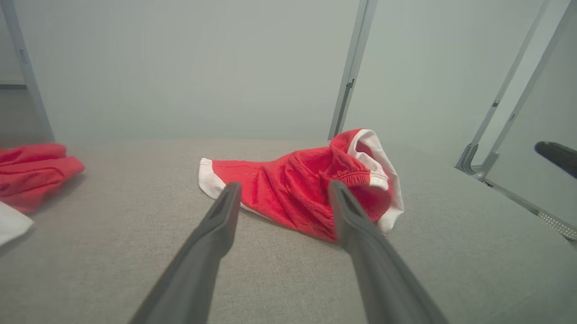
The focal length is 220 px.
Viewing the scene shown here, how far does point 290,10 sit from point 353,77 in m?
0.34

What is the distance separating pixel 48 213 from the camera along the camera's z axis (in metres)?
0.24

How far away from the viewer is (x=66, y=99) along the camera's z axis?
23.94 inches

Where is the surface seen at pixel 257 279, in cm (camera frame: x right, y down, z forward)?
(-3.1, 10.9, 22.2)

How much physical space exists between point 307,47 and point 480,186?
64.7cm

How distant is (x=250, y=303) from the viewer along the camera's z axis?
0.20 m

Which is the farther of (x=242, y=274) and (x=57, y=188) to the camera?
(x=57, y=188)

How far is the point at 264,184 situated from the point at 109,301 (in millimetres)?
196

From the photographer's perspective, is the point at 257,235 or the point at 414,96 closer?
the point at 257,235

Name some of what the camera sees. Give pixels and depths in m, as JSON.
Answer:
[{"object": "garment", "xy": [297, 188], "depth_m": 0.284}]

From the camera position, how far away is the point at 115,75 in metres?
0.62

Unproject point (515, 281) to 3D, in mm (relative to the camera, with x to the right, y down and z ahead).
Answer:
(299, 147, 274)

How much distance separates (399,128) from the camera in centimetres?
108.1

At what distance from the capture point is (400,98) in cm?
99.0

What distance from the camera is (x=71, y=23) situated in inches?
20.92

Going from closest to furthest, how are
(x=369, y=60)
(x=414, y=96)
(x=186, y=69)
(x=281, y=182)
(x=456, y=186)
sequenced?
1. (x=281, y=182)
2. (x=456, y=186)
3. (x=186, y=69)
4. (x=369, y=60)
5. (x=414, y=96)

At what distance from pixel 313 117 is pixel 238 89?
311 mm

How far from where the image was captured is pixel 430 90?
1020mm
